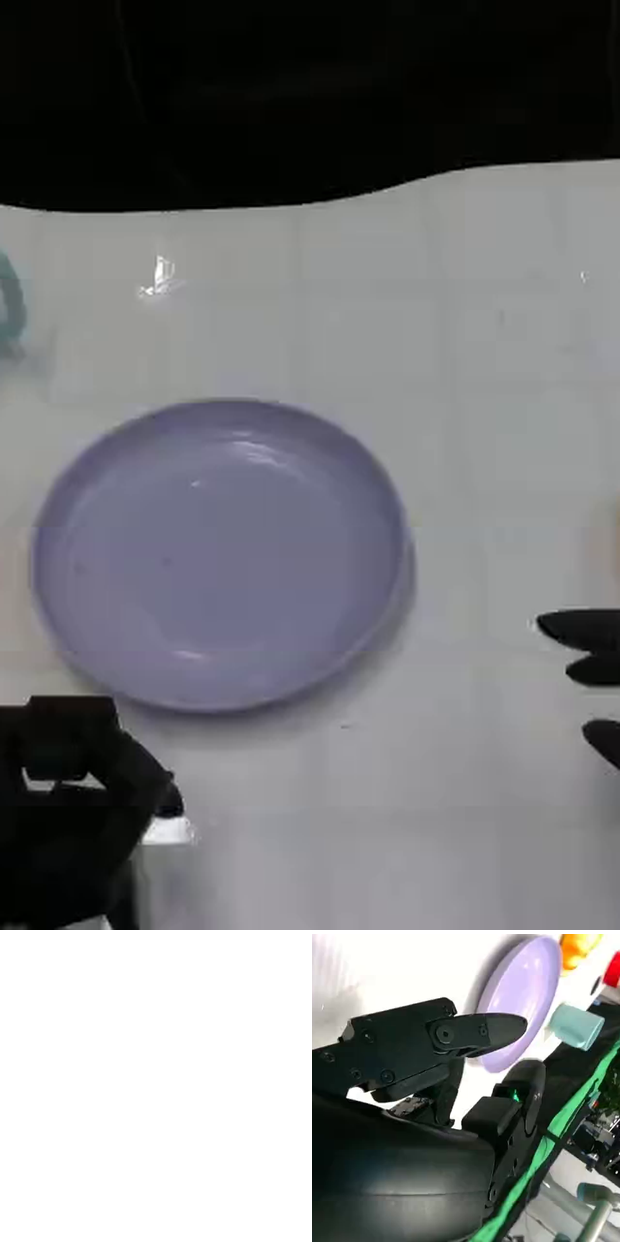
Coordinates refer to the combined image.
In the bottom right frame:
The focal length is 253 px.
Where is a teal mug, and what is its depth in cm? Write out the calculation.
Position in the image: (572, 1025)
Edge pixels: (568, 1044), (581, 1010)
Span in the image = √((581 − 568)² + (1044 − 1010)²) = 36 px
Physical span ≈ 7.9 cm
Depth = focal length × physical span ÷ span in the image = 253 × 7.9 ÷ 36 = 55.5 cm
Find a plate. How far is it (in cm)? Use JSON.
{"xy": [518, 998], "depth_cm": 37.3}
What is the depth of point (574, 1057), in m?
1.030
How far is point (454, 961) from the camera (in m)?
0.248
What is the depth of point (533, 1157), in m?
0.904
